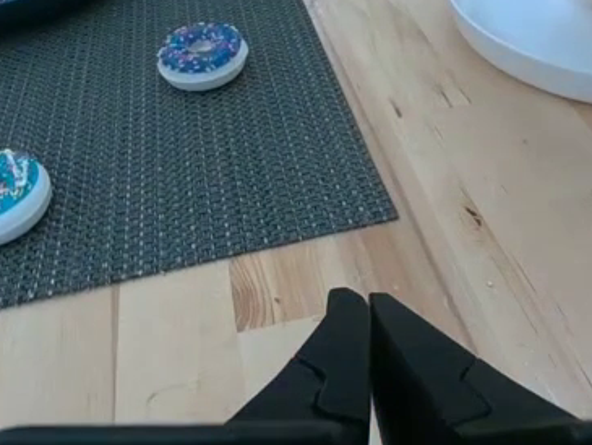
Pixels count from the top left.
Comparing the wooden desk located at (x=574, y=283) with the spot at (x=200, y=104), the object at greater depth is the spot at (x=200, y=104).
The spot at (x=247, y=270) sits 20.8 cm from the camera.
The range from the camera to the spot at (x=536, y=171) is 22.5 cm.
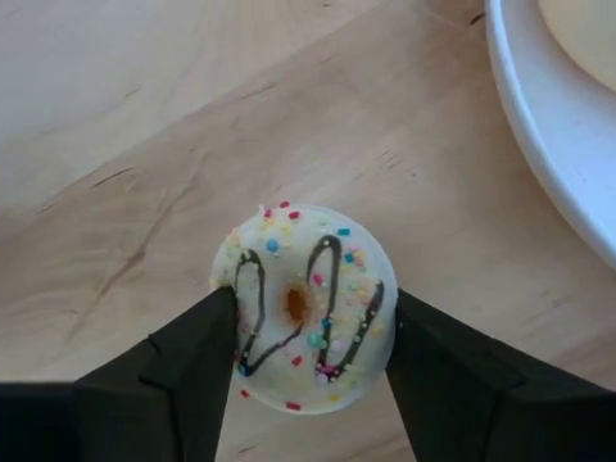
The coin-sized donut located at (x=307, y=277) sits 9.3 cm from the camera.
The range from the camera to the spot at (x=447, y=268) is 11.1 cm.
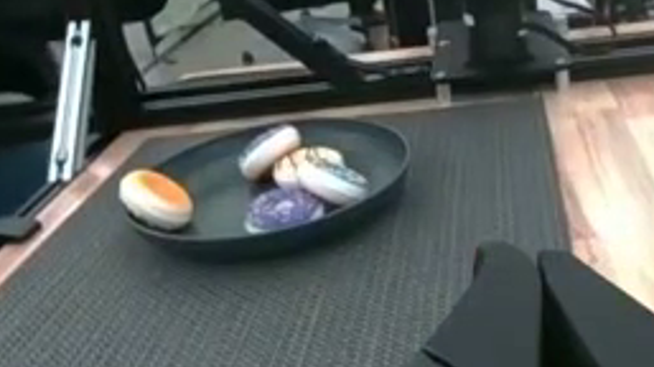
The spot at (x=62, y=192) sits 67.7 cm from the camera.
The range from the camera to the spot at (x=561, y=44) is 72.3 cm.
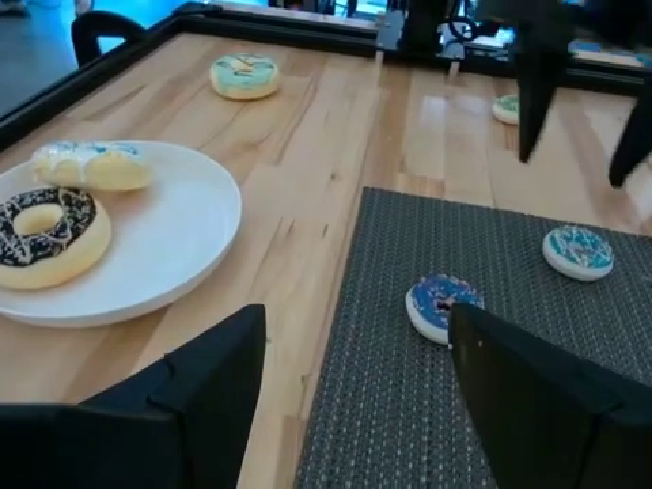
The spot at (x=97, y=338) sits 25.6 cm from the camera.
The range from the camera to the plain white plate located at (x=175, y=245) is 31.6 cm.
